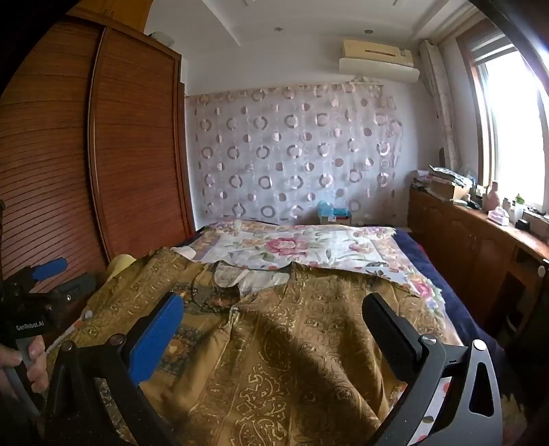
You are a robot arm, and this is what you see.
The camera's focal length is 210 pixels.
How far is the point at (288,184) from where the picture was taken? Use cm. -> around 204 centimeters
the camera and the point at (279,178) less than 93 centimeters apart? Yes or no? -> no
nearer the camera? the point at (396,294) or the point at (208,402) -> the point at (208,402)
Is the distance from the camera to the point at (357,62) greater than the distance to the point at (154,105)? Yes or no? -> yes
distance camera the point at (306,236)
Use cm. -> around 129 centimeters
